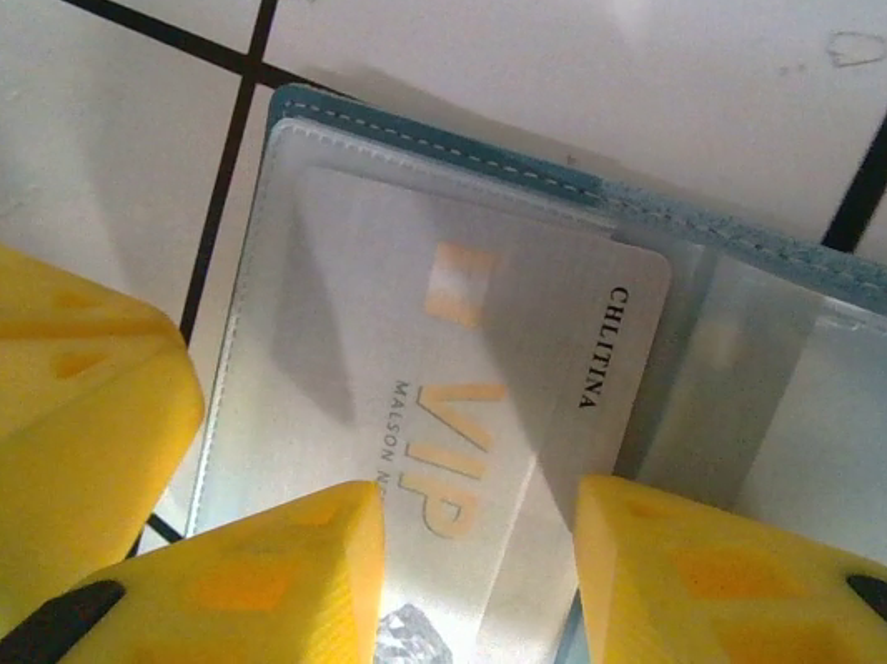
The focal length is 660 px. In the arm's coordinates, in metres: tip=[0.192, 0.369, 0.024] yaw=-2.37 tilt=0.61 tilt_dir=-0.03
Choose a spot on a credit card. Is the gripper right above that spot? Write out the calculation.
Credit card: pixel (480, 350)
Spot straight below the gripper: (487, 506)
Offset right in the image: about 0.000 m
Offset up in the image: about 0.024 m
Image right, in the arm's axes = (cos(yaw), sin(yaw)) = (cos(-2.37), sin(-2.37)) = (-0.717, -0.697)
Image up, in the arm's axes = (-sin(yaw), cos(yaw)) = (0.697, -0.717)
Move = offset right * image right + offset up * image up = 0.000 * (-0.717, -0.697) + 0.024 * (0.697, -0.717) = (0.017, -0.017) m
Goal = tip + move = (0.192, 0.369) + (0.017, -0.017) = (0.209, 0.352) m
Distance to move = sqrt(0.017^2 + (-0.017)^2) = 0.024 m
Lined up (within 0.02 m)? 0.024 >= 0.02, so no
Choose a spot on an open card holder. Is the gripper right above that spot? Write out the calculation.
Open card holder: pixel (431, 140)
Spot straight below the gripper: (487, 506)
Offset right in the image: about -0.009 m
Offset up in the image: about 0.054 m
Image right, in the arm's axes = (cos(yaw), sin(yaw)) = (cos(-2.37), sin(-2.37)) = (-0.717, -0.697)
Image up, in the arm's axes = (-sin(yaw), cos(yaw)) = (0.697, -0.717)
Move = offset right * image right + offset up * image up = -0.009 * (-0.717, -0.697) + 0.054 * (0.697, -0.717) = (0.044, -0.032) m
Goal = tip + move = (0.192, 0.369) + (0.044, -0.032) = (0.236, 0.337) m
Distance to move = sqrt(0.044^2 + (-0.032)^2) = 0.054 m
Lined up (within 0.02 m)? 0.054 >= 0.02, so no
